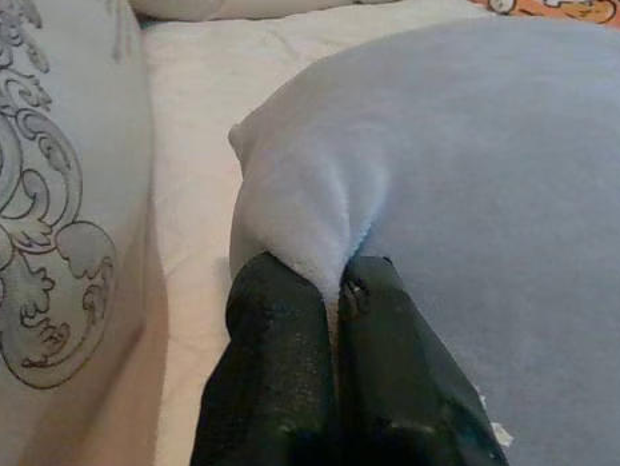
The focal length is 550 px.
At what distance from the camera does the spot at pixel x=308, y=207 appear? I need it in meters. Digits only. 0.094
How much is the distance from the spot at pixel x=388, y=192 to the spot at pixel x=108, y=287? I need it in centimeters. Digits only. 23.3
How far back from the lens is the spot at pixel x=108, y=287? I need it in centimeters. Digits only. 30.1
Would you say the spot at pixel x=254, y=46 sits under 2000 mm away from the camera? yes
